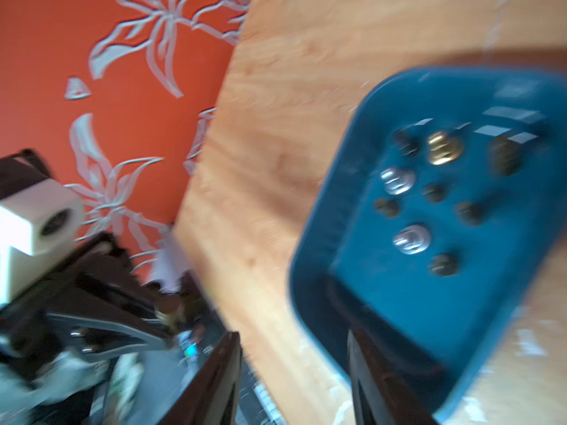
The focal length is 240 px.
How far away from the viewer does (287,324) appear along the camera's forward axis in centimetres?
33.6

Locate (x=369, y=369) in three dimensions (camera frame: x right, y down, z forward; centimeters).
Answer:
(2.6, 4.4, 7.1)

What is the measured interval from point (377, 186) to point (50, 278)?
0.293 metres

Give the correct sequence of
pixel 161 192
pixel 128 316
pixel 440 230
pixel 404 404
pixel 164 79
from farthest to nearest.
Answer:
1. pixel 161 192
2. pixel 164 79
3. pixel 440 230
4. pixel 128 316
5. pixel 404 404

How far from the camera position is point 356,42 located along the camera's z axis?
0.332 m

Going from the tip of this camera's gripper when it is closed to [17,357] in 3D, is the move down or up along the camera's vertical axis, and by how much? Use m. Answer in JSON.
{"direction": "down", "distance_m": 0.034}

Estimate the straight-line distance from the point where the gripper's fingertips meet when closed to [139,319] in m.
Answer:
0.126

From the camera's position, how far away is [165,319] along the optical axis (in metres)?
0.171

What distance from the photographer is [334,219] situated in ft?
0.888

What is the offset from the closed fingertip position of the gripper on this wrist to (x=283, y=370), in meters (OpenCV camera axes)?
(-0.004, 0.151, 0.232)

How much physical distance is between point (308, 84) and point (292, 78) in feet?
0.162

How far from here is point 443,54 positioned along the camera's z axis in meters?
0.243

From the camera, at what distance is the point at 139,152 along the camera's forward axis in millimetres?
616

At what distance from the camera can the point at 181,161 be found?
0.683 metres

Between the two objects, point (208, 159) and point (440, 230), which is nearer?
point (440, 230)

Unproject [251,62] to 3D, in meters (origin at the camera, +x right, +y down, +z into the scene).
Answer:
(-0.072, -0.322, 0.543)

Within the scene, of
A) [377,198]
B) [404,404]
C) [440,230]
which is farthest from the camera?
[377,198]

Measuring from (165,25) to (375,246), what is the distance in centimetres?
64.3

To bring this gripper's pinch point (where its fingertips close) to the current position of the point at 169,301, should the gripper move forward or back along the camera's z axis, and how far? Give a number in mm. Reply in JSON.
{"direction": "forward", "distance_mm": 83}

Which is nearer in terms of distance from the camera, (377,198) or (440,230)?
(440,230)

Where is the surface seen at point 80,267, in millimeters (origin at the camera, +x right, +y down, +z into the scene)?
(-146, 37, 180)

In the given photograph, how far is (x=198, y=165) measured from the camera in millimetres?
646

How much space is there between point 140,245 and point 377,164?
69.2 centimetres

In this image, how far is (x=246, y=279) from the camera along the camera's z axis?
419 millimetres

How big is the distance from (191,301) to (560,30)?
1.947ft

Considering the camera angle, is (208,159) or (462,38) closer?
(462,38)

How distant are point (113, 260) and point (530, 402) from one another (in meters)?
0.321
